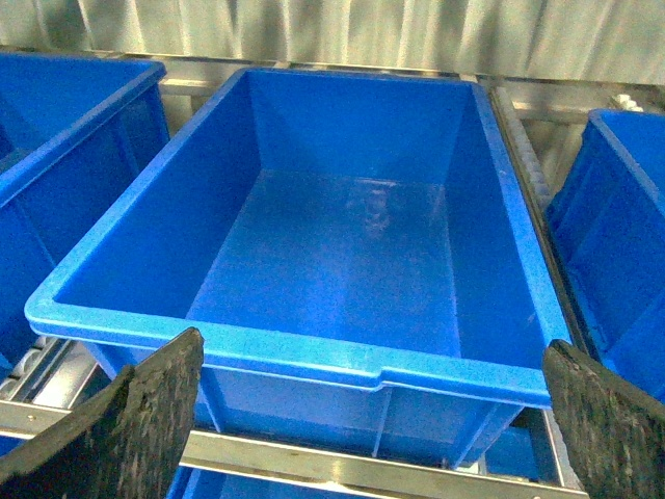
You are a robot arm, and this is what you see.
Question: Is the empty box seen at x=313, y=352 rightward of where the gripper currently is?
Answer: No

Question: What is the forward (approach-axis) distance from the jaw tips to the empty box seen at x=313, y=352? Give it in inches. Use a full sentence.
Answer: The empty box seen at x=313, y=352 lies ahead of the gripper tips, along the gripper axis, by 4.0 in.

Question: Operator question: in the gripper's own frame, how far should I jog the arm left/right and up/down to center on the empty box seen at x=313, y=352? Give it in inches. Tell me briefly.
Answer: Shift 0.8 in left and 3.9 in down.

